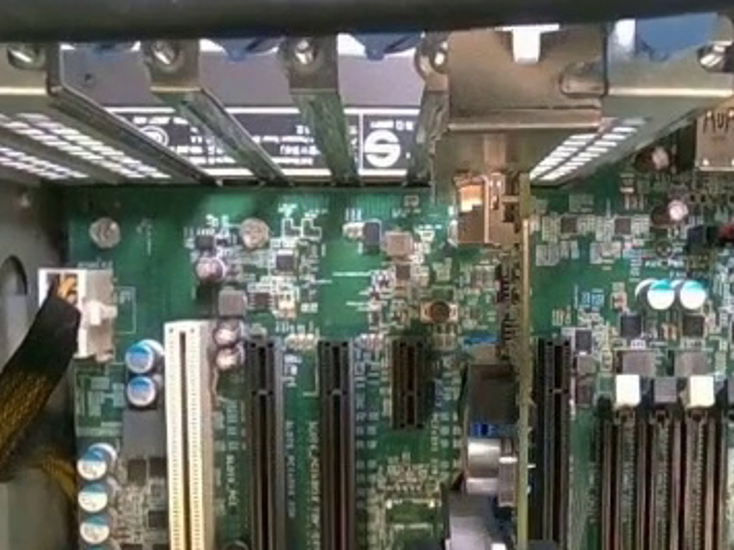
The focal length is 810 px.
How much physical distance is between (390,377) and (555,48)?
0.123 meters

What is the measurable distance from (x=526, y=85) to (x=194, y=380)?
13.4 cm

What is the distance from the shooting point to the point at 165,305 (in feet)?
0.767

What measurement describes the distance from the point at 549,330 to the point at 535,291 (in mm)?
12

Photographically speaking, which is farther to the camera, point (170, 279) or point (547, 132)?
point (170, 279)

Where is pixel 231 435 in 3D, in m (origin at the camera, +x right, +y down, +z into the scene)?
(-0.038, 0.046, 0.231)

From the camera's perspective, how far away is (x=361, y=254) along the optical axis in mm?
234

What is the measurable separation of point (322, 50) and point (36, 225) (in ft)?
0.456

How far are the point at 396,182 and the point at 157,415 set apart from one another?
0.094 meters

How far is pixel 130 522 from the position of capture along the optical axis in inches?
9.10

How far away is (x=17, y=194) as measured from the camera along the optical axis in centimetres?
22.1

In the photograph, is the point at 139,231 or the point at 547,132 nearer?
the point at 547,132

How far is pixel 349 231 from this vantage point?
23.4cm

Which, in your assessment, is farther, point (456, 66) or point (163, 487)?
point (163, 487)

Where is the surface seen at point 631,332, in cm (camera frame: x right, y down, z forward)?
(7.7, 1.7, 23.0)

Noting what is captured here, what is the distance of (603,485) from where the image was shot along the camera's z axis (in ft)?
0.746

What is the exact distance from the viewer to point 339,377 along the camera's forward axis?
22.5cm

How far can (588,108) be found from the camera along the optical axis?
0.124m

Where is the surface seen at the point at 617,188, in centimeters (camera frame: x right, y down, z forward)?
(7.2, -2.5, 23.2)

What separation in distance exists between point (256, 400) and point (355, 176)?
6.7 cm

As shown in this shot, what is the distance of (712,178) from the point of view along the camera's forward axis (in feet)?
0.756
